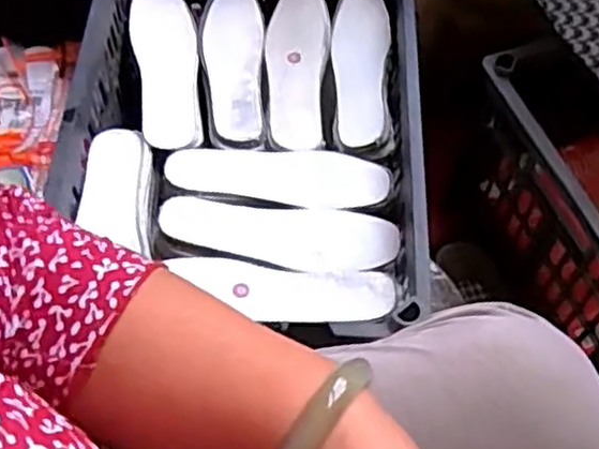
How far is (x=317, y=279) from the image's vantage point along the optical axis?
68.5 centimetres

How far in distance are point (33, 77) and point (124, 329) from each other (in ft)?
2.760

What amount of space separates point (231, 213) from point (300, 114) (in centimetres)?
15.8

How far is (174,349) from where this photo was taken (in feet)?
1.041

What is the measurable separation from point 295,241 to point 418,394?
325 millimetres

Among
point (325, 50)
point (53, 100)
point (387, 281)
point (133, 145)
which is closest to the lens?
point (387, 281)

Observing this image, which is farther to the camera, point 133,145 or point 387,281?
point 133,145

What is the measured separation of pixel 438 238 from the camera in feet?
3.147

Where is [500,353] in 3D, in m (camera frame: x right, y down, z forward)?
(0.113, 0.072, 0.421)

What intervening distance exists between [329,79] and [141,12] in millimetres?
231

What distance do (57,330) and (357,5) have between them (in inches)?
26.29

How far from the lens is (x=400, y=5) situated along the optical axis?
2.755ft

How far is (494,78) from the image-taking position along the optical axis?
77.0cm

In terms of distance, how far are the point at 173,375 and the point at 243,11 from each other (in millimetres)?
655

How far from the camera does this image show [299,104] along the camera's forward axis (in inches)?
33.18

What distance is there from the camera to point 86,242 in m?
0.347

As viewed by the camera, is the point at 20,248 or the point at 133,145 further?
the point at 133,145

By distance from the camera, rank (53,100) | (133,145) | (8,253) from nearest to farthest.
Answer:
(8,253), (133,145), (53,100)

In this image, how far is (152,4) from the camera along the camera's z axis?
0.874 metres

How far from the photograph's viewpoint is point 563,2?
769 mm

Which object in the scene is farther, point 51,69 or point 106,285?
point 51,69

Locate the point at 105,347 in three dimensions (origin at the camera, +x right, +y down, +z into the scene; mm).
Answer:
(-82, 52, 319)

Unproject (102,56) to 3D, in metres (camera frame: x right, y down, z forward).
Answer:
(-0.213, -0.182, 0.820)
